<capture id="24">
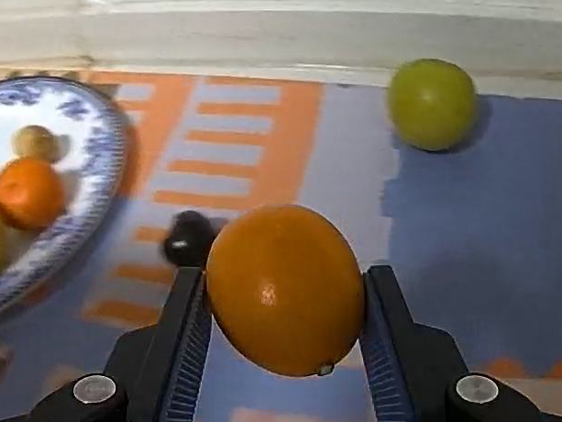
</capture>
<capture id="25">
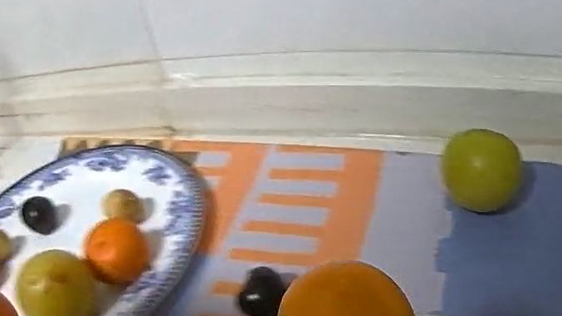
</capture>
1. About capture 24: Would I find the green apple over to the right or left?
right
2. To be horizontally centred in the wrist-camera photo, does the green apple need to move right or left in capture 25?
left
